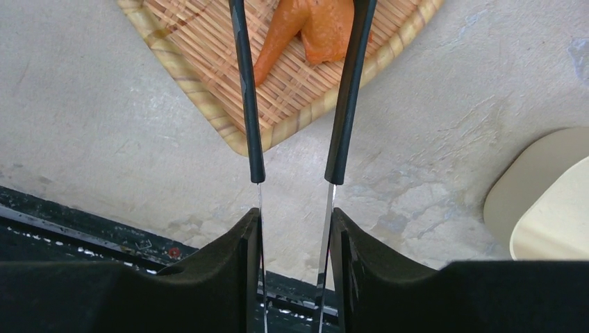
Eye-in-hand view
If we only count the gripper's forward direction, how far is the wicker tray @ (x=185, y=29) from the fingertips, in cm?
8.4

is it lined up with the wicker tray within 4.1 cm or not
no

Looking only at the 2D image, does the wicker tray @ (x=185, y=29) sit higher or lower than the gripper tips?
higher

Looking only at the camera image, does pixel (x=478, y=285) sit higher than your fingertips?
no

